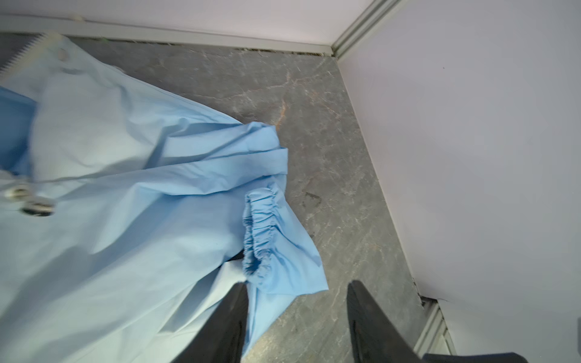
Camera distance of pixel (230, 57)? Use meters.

0.366m

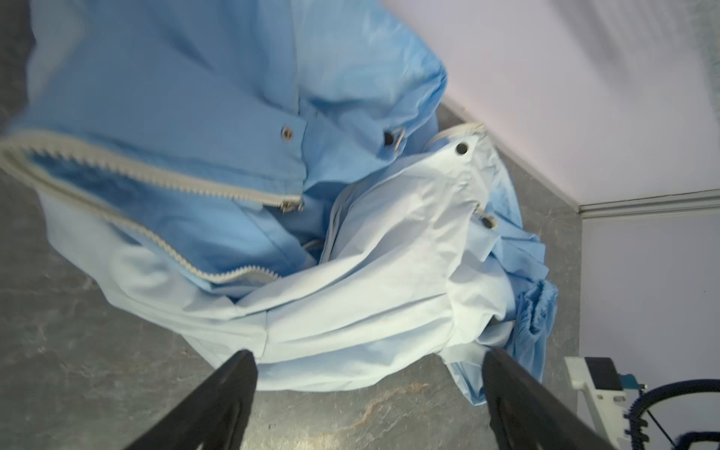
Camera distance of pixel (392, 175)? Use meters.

0.271m

